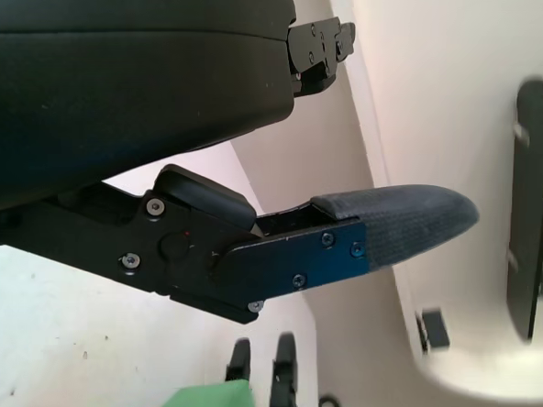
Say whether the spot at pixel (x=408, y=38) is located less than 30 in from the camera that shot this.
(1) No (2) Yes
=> 2
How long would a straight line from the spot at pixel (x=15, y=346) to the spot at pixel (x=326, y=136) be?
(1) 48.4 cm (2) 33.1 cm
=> 1
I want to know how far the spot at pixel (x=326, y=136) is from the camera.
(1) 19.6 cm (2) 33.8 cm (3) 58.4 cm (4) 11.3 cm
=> 3
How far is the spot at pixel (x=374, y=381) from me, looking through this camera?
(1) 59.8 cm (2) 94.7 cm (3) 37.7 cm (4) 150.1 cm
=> 2
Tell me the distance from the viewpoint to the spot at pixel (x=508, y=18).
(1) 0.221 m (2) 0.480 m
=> 2
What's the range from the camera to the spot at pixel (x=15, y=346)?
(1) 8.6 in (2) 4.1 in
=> 1
